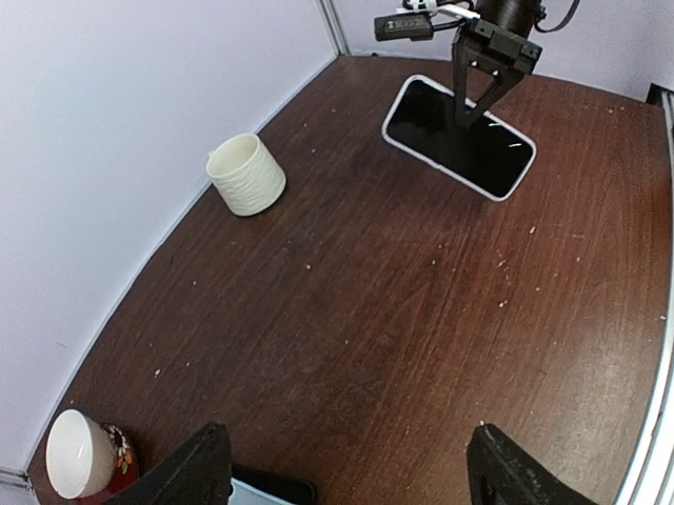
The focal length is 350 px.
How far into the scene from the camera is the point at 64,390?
1.495 ft

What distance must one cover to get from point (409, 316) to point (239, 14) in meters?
0.62

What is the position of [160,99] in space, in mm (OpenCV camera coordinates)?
(-308, -272, 490)

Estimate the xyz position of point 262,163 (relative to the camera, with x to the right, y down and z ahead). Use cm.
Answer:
(-11.7, -14.0, 47.3)

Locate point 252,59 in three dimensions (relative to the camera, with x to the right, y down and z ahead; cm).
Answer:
(-18.5, -40.2, 60.3)

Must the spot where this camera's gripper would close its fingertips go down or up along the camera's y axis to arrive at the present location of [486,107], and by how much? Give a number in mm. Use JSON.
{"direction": "up", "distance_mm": 200}

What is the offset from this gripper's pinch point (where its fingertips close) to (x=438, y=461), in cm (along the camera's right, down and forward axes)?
(8.2, 12.5, 18.5)

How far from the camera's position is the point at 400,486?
274 millimetres

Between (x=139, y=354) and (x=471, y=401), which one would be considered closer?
(x=471, y=401)

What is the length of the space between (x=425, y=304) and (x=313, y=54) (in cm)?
66.1

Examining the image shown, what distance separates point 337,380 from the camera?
0.35 meters

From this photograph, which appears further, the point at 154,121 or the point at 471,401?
the point at 154,121

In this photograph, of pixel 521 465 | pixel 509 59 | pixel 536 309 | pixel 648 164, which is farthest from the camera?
pixel 648 164

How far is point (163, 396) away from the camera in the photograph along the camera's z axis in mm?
394

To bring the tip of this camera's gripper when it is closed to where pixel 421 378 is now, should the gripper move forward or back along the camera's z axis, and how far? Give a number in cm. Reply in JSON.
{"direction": "forward", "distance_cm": 23.2}

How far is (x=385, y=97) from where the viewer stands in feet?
1.94

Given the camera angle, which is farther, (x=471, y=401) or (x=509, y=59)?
(x=471, y=401)

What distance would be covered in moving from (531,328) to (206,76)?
24.89 inches

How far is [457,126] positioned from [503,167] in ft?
0.20

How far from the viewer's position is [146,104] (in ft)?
1.56

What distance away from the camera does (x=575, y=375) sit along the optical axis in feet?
0.91

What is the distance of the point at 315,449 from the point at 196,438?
0.27 m

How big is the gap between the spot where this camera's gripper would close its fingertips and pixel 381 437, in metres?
0.24

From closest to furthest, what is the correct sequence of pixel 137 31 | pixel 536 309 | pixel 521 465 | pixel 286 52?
pixel 521 465
pixel 536 309
pixel 137 31
pixel 286 52

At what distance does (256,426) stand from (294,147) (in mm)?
442

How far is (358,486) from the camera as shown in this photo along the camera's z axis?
0.28m

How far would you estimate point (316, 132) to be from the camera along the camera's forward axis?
58.7 cm
